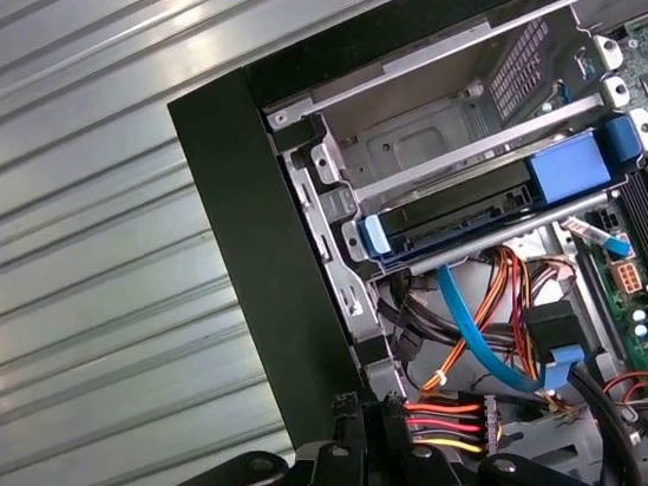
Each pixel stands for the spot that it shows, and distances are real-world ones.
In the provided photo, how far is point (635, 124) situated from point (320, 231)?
0.436 ft

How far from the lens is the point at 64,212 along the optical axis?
0.398 m

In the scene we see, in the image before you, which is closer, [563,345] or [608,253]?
[563,345]

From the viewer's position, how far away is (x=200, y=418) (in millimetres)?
380

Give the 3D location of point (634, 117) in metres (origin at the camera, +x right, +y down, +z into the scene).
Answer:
(0.124, -0.050, 0.181)

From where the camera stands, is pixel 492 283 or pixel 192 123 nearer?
pixel 192 123

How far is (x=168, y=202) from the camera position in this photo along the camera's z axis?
1.263ft

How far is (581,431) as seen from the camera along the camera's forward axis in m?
0.279

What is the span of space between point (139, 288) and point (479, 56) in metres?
0.310

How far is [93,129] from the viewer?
0.394 metres

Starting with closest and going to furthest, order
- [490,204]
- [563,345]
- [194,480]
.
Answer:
1. [194,480]
2. [563,345]
3. [490,204]

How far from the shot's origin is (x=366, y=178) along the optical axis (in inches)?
13.98

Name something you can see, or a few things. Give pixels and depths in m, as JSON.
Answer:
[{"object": "disk", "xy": [456, 205], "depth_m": 0.198}, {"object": "blue ribbon", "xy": [476, 334], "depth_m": 0.229}, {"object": "metal drive cage", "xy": [427, 135], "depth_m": 0.349}, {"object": "black wall", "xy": [263, 266], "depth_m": 0.190}]

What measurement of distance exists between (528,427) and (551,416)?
0.016 m

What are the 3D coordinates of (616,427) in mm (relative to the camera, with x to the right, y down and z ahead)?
(159, 100, 249)

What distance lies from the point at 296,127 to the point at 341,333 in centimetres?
8.5

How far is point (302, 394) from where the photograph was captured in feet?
0.615

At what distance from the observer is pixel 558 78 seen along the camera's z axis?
0.221 meters
